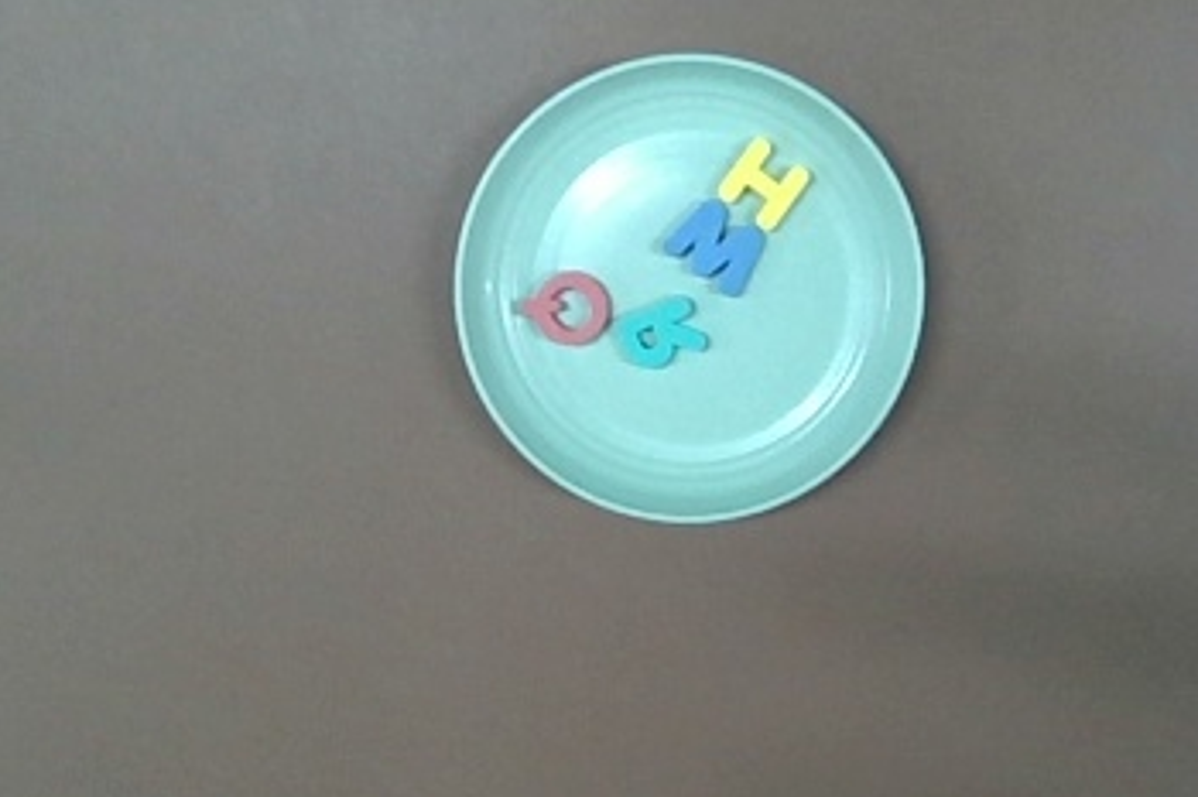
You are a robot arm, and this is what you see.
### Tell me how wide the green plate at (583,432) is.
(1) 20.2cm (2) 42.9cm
(1)

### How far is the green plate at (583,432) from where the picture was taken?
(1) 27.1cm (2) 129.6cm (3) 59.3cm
(3)

